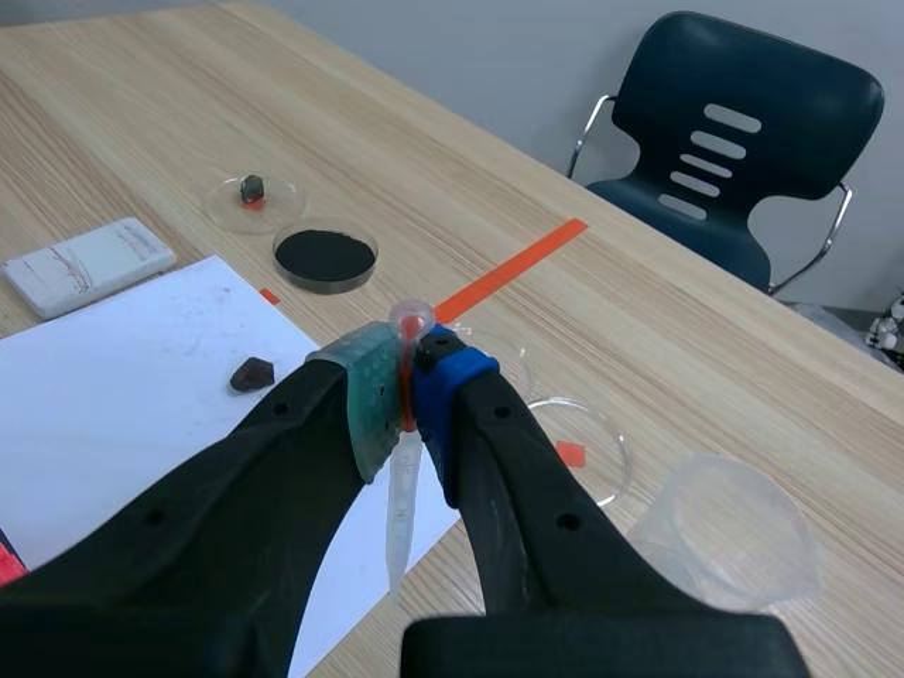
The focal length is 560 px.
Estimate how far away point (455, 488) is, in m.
0.106
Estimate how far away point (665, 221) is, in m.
1.191
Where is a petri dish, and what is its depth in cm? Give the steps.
Pixel: (591, 445)
Opposite edges: (558, 398), (625, 492)
Size in the image = √((625 − 558)² + (492 − 398)²) = 115 px
Physical size ≈ 8.4 cm
Depth = focal length × physical size / size in the image = 560 × 8.4 / 115 = 40.9 cm
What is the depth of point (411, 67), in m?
1.166
